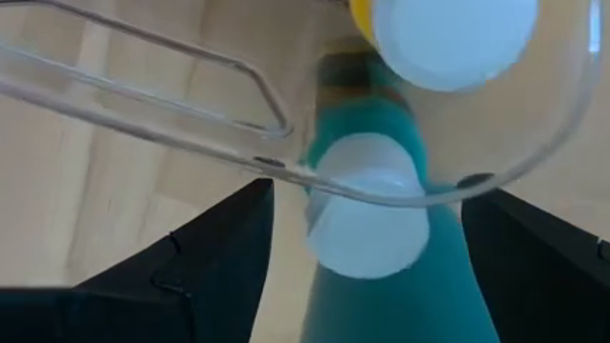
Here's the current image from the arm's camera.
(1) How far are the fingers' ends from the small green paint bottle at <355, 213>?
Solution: 1.4 centimetres
